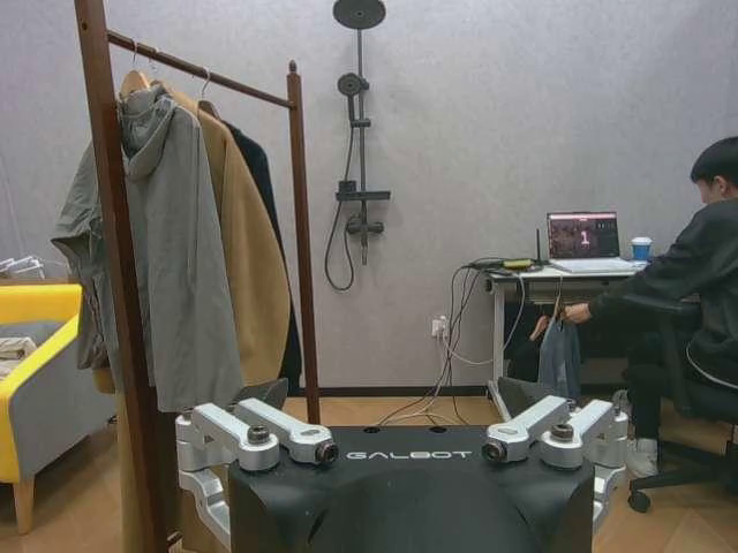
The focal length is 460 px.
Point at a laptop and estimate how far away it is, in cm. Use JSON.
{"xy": [582, 239], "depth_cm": 213.8}
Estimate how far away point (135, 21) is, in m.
2.280
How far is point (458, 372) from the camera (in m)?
2.476
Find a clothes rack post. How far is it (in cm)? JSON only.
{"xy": [96, 35], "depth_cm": 88.5}
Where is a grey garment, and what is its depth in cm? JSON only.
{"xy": [559, 363], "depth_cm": 175.3}
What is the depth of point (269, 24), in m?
2.248
